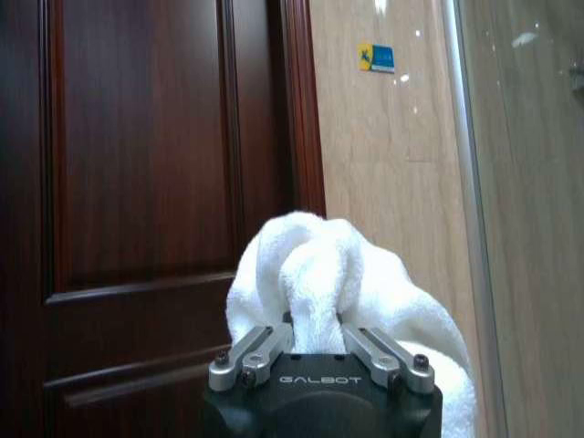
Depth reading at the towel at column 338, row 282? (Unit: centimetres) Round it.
Looks like 22 cm.
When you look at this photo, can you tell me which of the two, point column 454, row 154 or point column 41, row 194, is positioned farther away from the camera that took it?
Point column 454, row 154 is the more distant one.
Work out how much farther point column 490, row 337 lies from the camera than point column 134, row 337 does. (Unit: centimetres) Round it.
That's about 18 cm.
